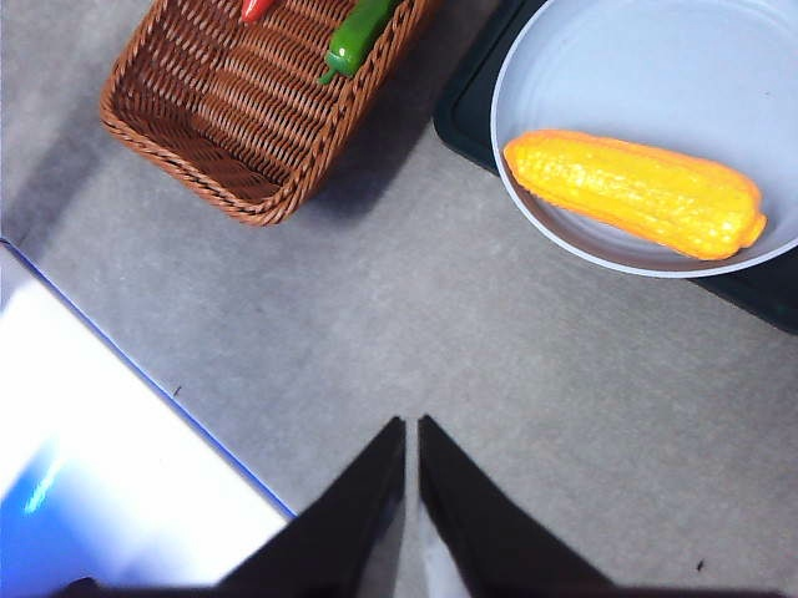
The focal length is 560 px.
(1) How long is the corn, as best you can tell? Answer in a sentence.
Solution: The estimated length of the corn is 135 millimeters.
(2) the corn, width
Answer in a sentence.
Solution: The estimated width of the corn is 44 millimeters.
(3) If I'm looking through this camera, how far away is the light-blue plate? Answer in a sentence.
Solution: The range from the camera to the light-blue plate is 337 millimeters.
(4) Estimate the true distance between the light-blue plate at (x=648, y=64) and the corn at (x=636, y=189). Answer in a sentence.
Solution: The Euclidean distance from the light-blue plate to the corn measures 106 millimeters.
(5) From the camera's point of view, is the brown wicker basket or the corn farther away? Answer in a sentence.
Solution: Ranking the corn and the brown wicker basket by depth, the farther comes out as the brown wicker basket.
